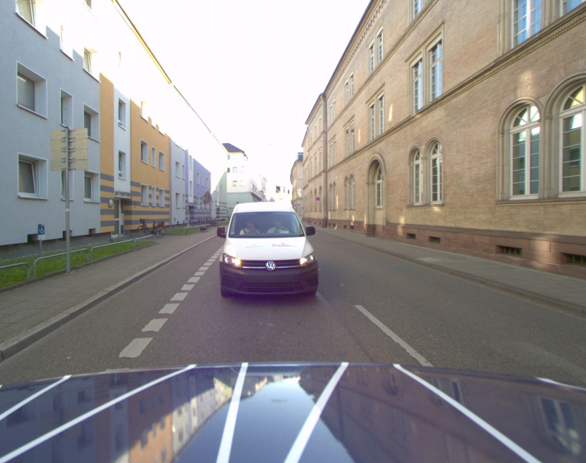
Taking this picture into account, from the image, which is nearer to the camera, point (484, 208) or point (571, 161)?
point (571, 161)

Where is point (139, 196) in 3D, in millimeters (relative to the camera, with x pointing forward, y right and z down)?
(15216, -8612, -1917)

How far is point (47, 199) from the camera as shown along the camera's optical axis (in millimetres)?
8885

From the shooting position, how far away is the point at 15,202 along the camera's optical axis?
7545mm

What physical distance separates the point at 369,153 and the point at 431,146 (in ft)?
22.8

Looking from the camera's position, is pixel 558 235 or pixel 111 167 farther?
pixel 111 167

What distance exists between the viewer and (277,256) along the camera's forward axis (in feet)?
16.8

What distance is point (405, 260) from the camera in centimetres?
1113

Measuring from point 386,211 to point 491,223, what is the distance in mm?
7406

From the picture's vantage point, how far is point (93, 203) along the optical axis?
12066mm

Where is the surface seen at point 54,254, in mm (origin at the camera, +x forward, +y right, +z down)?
(9260, -8438, 847)

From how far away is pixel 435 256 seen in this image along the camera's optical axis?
11.7 meters

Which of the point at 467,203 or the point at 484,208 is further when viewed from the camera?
the point at 467,203

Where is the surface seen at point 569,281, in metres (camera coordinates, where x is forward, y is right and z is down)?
(7.74, 5.98, 1.08)

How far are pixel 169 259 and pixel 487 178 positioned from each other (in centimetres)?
1058

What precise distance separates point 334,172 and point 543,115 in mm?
21148

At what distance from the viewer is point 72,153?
6.16m

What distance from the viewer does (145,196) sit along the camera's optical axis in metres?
18.0

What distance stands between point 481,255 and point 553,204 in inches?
104

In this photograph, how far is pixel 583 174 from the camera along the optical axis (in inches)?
304

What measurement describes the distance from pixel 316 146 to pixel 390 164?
20583 mm

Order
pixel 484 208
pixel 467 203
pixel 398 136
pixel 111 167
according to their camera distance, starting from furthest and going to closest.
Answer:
1. pixel 398 136
2. pixel 111 167
3. pixel 467 203
4. pixel 484 208

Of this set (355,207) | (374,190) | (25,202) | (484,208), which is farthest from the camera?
(355,207)
